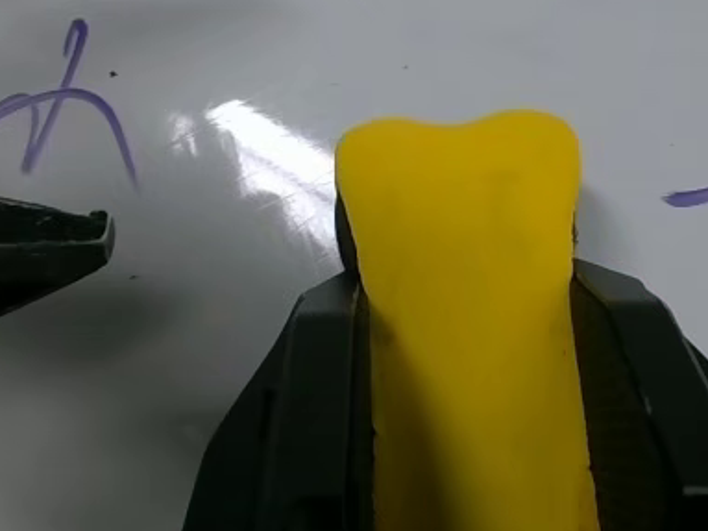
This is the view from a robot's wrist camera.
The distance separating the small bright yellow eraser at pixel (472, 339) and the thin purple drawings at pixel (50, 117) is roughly 4.1 inches.
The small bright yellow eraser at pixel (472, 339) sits 3.5 inches from the camera.
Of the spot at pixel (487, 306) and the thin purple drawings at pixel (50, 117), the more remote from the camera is the thin purple drawings at pixel (50, 117).
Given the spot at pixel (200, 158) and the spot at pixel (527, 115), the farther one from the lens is the spot at pixel (200, 158).
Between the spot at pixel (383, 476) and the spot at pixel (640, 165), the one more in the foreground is the spot at pixel (383, 476).
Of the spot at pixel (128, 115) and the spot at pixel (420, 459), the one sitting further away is the spot at pixel (128, 115).
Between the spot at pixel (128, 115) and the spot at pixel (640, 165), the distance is 3.8 inches.
